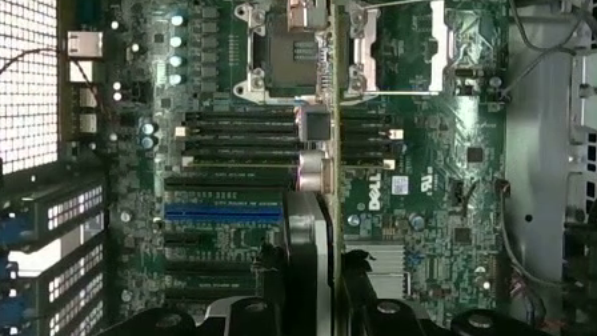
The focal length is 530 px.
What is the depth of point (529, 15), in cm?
38.2
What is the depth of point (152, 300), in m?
0.382
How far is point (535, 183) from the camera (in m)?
0.386
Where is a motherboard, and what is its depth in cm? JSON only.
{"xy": [207, 120], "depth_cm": 37.4}
